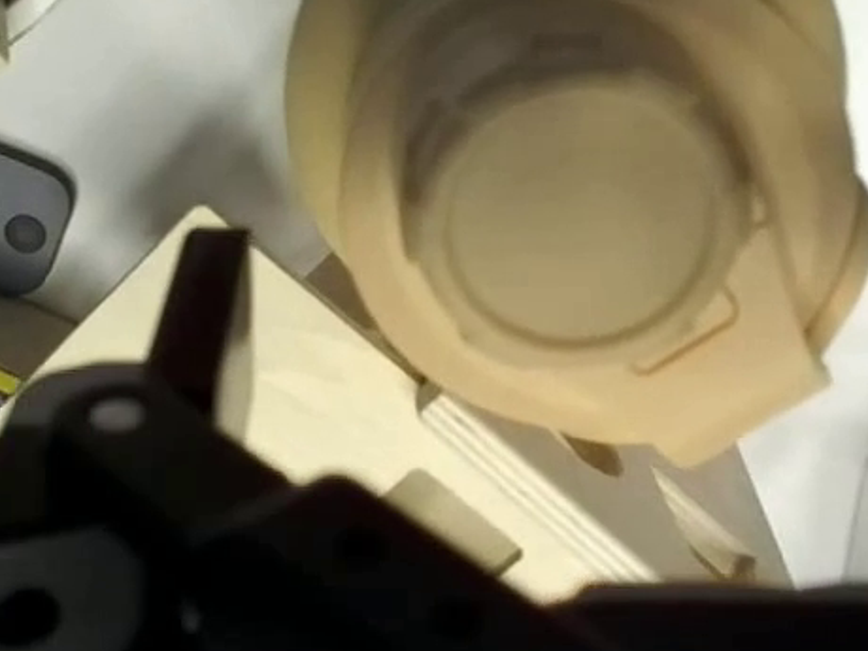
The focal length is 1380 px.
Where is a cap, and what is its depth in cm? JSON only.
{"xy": [585, 208], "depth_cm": 15.9}
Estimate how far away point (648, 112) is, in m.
0.15
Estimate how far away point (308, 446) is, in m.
0.32
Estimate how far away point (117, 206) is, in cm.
44.6
